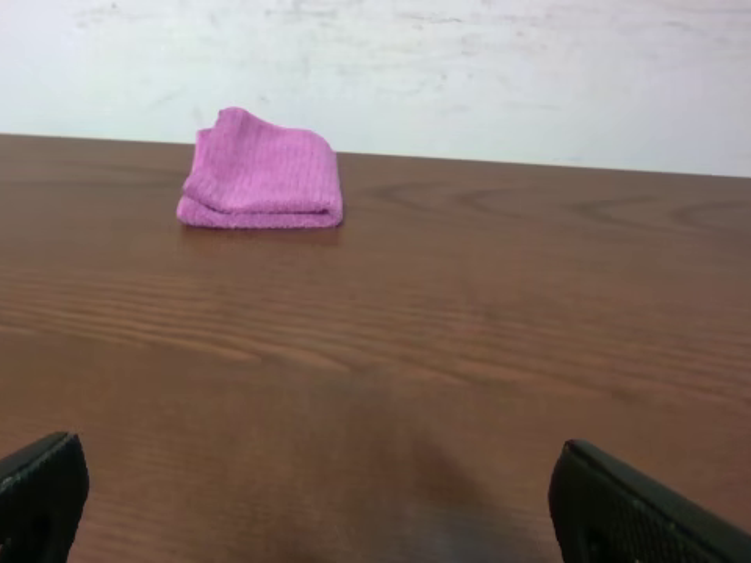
The cloth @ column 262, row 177: still ahead of the fingertips after they advance 30 cm in the direction they face? Answer yes or no. -> yes
Where is the cloth left-right relative to the gripper fingers, and how far? Report lengths in centimetres. -> 5.2 cm left
